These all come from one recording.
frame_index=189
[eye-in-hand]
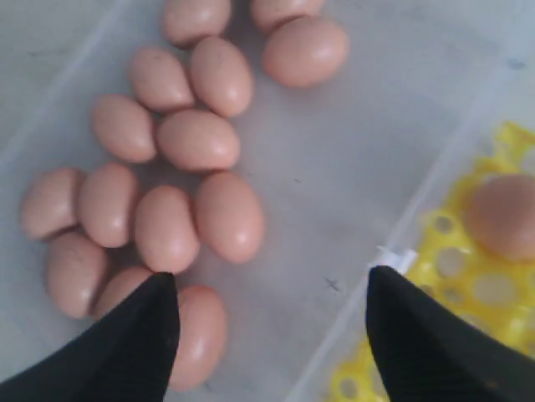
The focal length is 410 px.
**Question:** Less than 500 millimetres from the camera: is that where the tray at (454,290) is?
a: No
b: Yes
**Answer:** b

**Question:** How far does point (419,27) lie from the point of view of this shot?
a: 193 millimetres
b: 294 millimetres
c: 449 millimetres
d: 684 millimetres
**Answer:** b

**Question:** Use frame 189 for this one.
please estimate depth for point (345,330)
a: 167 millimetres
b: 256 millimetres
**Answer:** b

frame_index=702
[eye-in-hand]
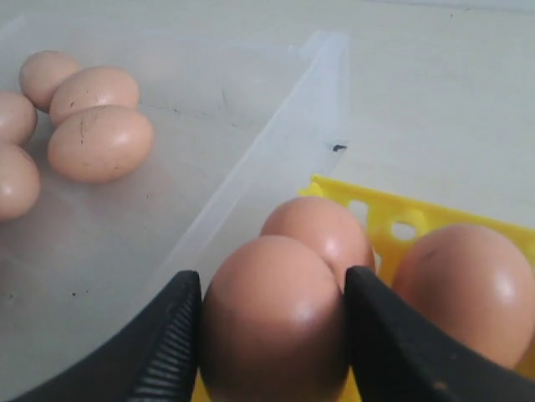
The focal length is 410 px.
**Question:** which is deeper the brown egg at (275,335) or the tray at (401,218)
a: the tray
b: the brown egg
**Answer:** a

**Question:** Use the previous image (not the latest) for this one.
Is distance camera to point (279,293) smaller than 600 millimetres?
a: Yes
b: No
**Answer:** a

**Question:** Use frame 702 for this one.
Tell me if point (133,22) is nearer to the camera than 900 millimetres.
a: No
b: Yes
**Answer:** b

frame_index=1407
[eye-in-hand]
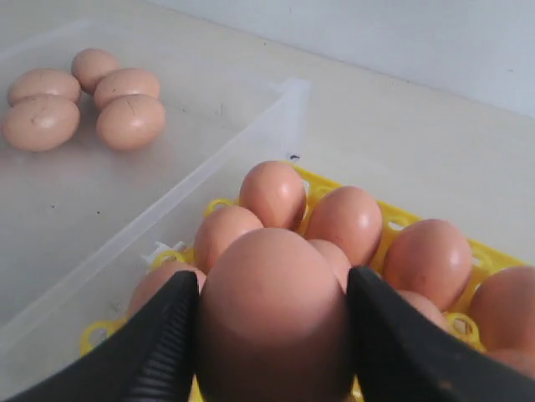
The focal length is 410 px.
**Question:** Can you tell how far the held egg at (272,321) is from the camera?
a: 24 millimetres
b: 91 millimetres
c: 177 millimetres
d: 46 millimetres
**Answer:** b

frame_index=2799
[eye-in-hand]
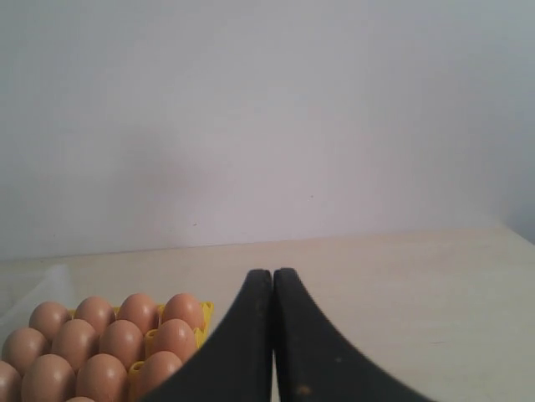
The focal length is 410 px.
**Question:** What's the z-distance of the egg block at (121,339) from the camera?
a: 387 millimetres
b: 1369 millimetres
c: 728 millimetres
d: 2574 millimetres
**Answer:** a

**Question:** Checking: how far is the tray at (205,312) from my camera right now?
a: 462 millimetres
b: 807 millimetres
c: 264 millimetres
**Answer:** a

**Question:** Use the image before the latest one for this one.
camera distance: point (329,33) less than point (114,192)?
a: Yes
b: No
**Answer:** b

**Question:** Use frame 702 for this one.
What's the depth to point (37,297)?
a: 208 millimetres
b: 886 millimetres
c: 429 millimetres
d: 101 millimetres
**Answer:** a

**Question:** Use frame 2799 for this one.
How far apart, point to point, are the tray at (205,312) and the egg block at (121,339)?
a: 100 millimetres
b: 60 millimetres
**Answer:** a

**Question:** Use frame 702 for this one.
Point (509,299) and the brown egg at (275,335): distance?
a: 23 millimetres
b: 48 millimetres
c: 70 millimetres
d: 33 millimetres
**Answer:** c

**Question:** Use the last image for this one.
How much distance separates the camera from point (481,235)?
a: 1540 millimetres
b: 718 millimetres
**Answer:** b

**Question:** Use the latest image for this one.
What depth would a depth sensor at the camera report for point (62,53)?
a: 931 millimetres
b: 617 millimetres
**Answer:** b

